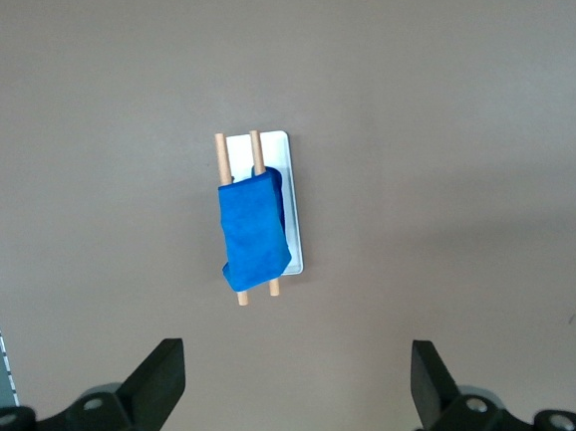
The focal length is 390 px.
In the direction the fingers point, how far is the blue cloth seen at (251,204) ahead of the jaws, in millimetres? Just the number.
372
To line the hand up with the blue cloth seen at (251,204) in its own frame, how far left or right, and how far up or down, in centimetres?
left by 8.7 and up by 4.9
